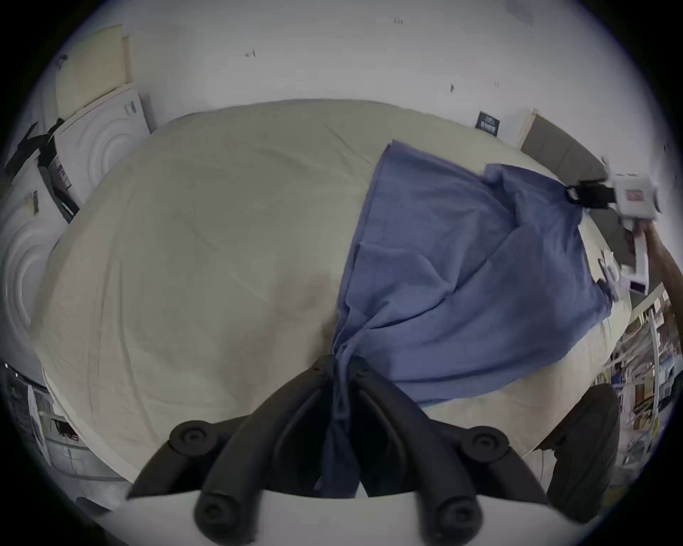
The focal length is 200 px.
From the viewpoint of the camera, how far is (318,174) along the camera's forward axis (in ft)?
0.811

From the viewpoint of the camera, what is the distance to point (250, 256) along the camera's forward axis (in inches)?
6.73

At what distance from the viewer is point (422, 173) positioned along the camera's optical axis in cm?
26.5

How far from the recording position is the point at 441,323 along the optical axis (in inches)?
6.25

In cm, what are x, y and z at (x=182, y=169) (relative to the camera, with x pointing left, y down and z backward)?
(29.1, -19.2, -25.9)

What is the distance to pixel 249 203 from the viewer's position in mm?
208

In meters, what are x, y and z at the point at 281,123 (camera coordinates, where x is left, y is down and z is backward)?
(0.145, -0.360, -0.383)

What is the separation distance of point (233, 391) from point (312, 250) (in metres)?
0.134

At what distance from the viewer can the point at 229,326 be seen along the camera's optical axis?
0.449ft

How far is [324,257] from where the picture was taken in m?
0.177

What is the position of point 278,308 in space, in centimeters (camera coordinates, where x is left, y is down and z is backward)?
(4.9, 2.6, -15.0)

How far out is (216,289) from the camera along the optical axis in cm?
15.0

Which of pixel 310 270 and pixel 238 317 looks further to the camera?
pixel 310 270

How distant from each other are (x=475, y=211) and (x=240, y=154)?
382mm

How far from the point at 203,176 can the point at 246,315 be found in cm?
25.0

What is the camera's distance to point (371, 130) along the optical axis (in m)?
0.380

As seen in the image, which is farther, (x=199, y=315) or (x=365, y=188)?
(x=365, y=188)

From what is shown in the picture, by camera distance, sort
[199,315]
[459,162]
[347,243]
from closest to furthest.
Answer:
[199,315], [347,243], [459,162]

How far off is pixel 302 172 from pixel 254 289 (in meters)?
0.177

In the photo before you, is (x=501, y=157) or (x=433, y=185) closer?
(x=433, y=185)

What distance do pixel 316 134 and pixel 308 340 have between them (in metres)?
0.377

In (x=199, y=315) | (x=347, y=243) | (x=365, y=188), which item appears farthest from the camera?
(x=365, y=188)

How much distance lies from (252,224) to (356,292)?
0.126 metres
